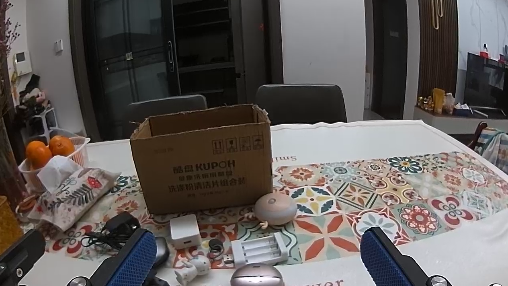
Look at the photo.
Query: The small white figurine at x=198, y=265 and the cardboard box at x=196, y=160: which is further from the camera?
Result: cardboard box
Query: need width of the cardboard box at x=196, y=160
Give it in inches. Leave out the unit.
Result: 8.8
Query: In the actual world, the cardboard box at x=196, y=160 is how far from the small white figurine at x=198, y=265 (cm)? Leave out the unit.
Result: 16.5
